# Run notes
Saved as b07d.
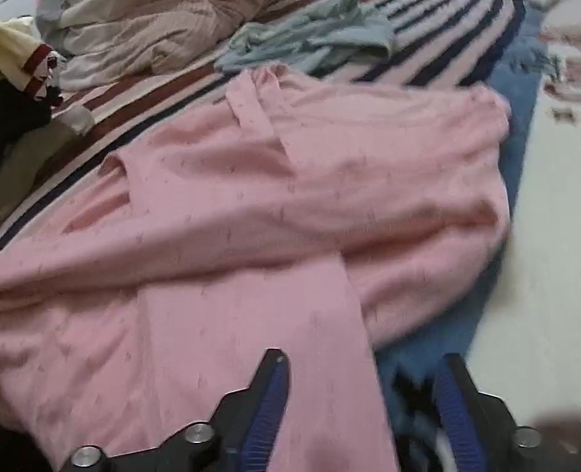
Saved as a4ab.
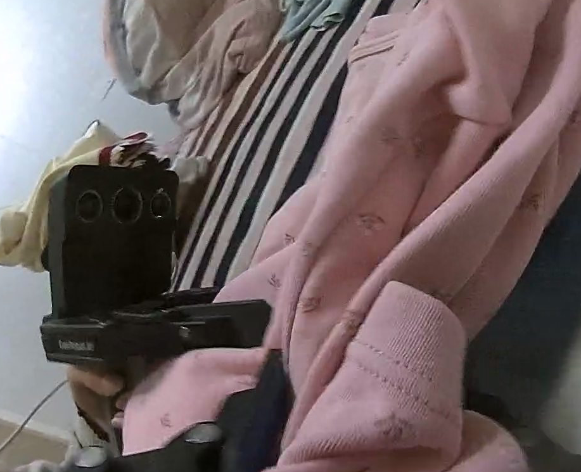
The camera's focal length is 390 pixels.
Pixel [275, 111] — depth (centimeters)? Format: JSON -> {"result_cm": 40.0}
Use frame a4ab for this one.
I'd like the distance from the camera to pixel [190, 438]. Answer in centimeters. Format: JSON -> {"result_cm": 7.7}
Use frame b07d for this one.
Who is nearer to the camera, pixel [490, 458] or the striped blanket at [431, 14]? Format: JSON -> {"result": "pixel [490, 458]"}
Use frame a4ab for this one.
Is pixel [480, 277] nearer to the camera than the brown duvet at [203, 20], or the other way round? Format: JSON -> {"result": "pixel [480, 277]"}
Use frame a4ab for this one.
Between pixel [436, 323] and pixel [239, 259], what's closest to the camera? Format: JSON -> {"result": "pixel [436, 323]"}
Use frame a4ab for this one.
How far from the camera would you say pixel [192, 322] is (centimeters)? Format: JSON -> {"result_cm": 14.3}
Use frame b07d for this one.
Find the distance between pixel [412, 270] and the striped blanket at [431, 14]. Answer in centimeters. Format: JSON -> {"result_cm": 81.5}
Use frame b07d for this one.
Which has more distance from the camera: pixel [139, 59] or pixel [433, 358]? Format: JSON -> {"result": "pixel [139, 59]"}
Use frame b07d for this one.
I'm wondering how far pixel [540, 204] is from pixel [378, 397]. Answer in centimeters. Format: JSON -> {"result_cm": 18.8}
